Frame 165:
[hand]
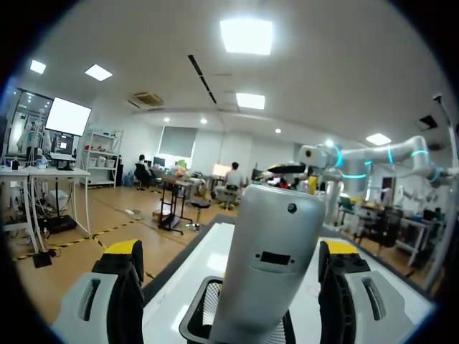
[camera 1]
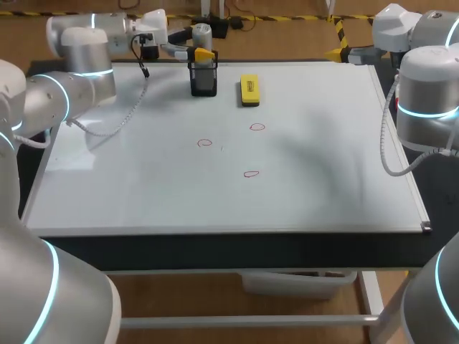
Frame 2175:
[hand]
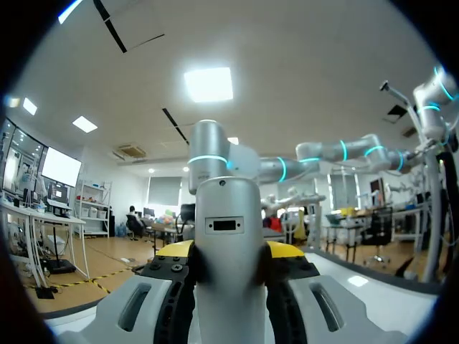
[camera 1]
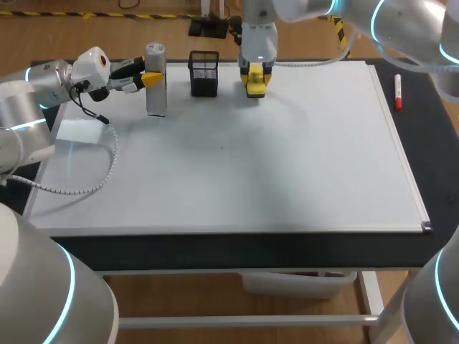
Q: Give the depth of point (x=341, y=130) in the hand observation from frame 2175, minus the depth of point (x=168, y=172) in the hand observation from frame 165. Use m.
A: 0.581 m
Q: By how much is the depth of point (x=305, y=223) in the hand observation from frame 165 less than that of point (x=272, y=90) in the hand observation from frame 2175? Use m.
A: 1.869 m
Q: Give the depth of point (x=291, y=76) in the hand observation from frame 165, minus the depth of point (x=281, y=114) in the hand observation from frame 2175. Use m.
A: -0.549 m
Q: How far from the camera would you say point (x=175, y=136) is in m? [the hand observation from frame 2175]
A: 3.128 m
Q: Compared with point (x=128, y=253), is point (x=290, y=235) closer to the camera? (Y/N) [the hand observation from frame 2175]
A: N
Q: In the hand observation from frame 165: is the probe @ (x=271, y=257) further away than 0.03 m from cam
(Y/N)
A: Y
